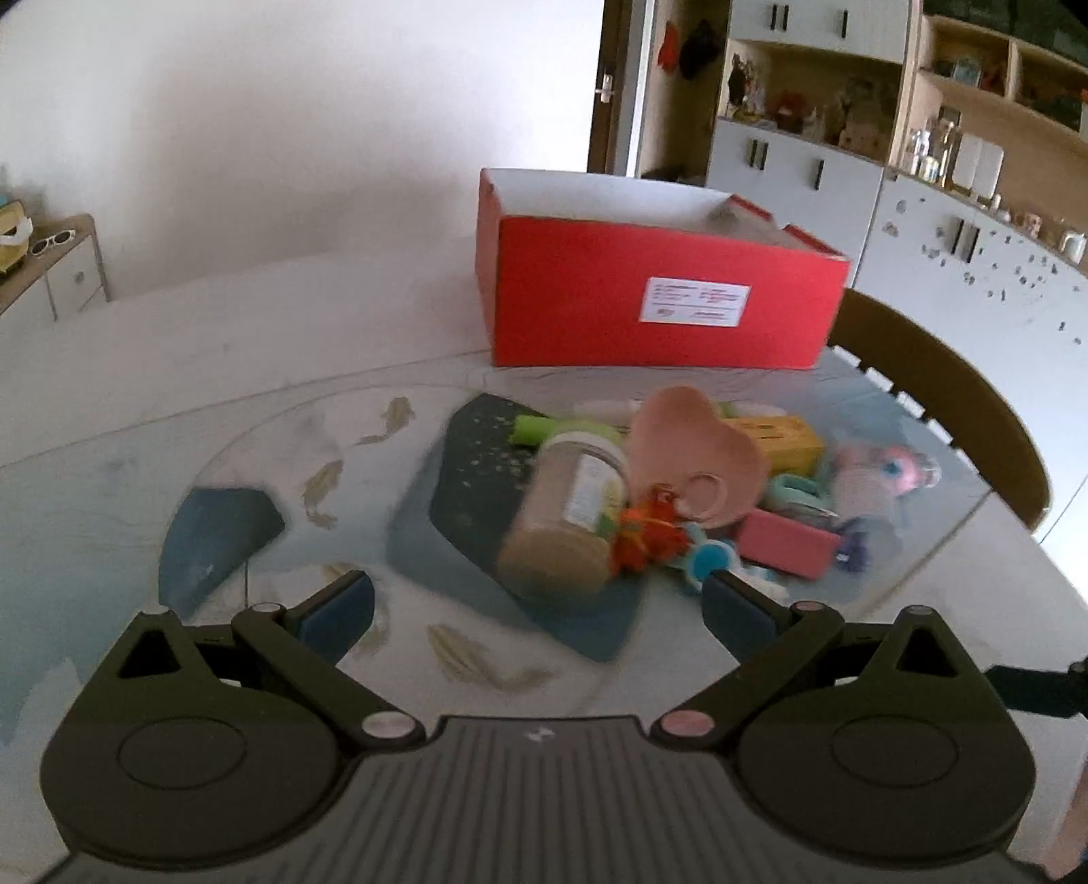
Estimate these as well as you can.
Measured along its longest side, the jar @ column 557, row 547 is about 7 cm.
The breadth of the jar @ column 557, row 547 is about 4 cm.
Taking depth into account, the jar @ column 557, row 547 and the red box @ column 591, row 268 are 19 cm apart.
